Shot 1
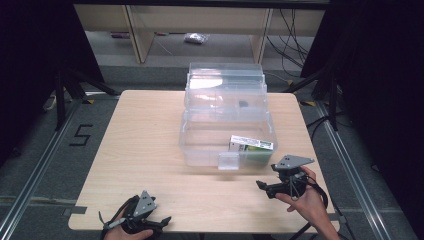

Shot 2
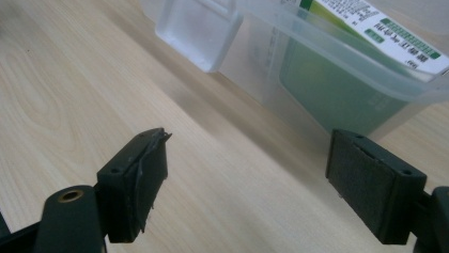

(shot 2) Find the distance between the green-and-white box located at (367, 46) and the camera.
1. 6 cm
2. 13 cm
2.
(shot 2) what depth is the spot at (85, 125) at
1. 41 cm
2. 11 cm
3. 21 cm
3.
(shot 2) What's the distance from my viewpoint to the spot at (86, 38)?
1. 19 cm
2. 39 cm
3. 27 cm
3.
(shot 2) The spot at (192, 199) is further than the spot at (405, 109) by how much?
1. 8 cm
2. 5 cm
2.
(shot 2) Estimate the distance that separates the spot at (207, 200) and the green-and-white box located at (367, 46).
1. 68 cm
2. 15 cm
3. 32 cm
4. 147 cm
2.
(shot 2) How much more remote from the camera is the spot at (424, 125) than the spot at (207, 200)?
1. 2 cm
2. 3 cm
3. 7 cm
2.
